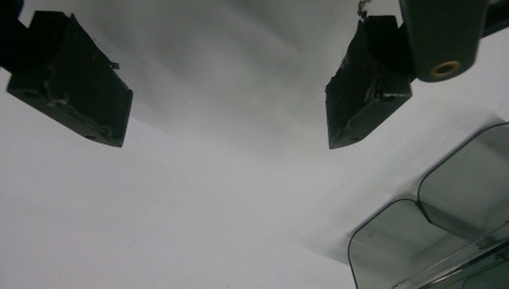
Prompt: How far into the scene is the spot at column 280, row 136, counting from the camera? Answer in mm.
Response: 141 millimetres.

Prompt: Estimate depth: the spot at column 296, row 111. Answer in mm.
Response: 132 millimetres.

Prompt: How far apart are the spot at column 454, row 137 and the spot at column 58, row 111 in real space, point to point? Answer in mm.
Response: 175 millimetres.

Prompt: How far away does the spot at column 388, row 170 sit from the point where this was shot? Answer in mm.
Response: 153 millimetres.

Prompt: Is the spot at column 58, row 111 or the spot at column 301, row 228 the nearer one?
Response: The spot at column 58, row 111.

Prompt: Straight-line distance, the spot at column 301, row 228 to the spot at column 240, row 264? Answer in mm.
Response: 63 millimetres.

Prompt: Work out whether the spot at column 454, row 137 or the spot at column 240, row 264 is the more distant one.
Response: The spot at column 240, row 264.

